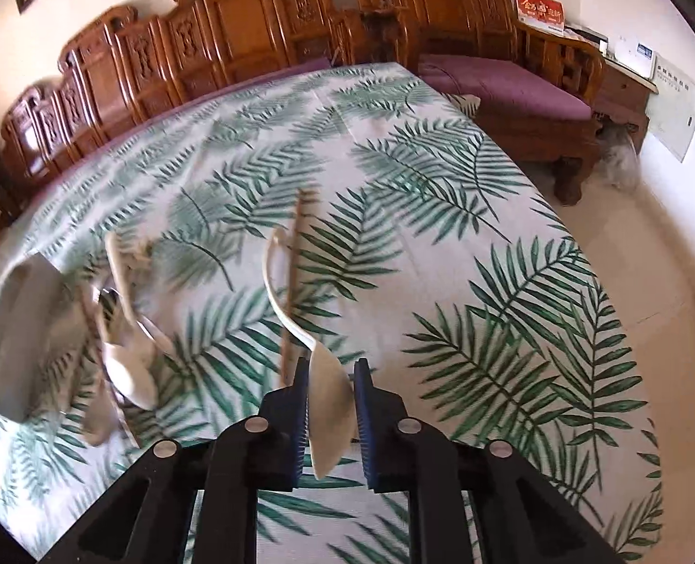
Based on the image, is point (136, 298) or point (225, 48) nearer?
point (136, 298)

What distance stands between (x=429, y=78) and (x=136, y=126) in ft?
4.044

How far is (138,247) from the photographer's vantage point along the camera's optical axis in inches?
9.85

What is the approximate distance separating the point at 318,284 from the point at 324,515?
13.9 centimetres

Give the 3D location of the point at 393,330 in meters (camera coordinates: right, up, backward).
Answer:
(0.027, -0.028, -0.170)

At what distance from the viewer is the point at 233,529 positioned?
0.041 meters

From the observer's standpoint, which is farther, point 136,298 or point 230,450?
point 136,298

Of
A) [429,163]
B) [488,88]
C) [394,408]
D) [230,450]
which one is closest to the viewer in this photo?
[230,450]

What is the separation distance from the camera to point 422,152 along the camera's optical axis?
0.893ft

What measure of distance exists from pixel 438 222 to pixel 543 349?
0.118 metres

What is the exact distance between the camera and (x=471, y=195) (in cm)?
23.0

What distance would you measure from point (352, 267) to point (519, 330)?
116 millimetres

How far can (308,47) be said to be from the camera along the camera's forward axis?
896 mm

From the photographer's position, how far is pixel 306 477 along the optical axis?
0.126 metres

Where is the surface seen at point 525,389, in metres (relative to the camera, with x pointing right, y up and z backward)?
(0.101, -0.059, -0.138)

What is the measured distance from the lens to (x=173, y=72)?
2.808 ft

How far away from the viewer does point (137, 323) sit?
18.9 centimetres
